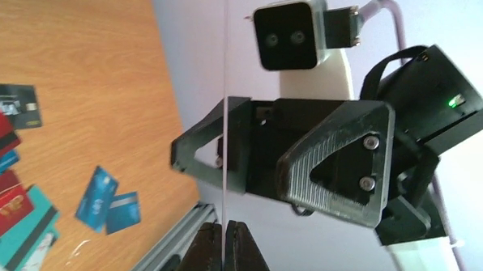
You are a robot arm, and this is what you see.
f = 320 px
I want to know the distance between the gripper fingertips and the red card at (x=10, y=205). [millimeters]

338 mm, roughly.

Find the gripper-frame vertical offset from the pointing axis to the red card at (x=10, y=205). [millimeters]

Go 152 mm down.

